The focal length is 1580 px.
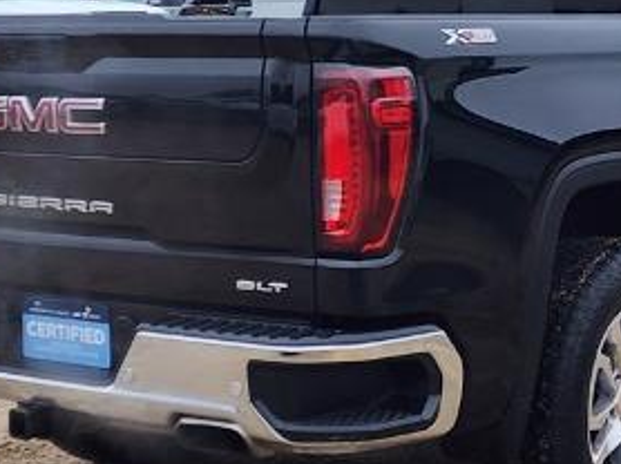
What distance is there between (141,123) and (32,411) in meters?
0.79

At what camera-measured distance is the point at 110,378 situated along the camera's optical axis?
12.8 ft

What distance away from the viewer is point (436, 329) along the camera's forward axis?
365cm

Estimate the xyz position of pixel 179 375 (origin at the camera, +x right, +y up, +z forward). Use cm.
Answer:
(-30, -33, 370)

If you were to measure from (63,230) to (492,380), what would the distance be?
1139 millimetres

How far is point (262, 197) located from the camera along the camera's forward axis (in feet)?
12.0

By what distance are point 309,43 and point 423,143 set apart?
34 cm

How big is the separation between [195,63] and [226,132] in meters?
0.18

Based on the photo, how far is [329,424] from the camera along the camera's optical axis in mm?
3614

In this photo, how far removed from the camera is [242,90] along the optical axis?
366cm

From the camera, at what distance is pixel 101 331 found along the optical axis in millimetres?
3943

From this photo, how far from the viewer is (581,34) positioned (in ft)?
13.2

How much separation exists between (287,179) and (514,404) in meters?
0.80

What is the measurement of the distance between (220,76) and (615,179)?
107 cm

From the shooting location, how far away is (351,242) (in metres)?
3.58

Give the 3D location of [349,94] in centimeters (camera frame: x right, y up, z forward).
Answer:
(9, 31, 354)

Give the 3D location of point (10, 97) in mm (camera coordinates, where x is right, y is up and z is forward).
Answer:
(-753, 342, 4087)

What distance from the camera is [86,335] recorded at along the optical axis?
397 centimetres
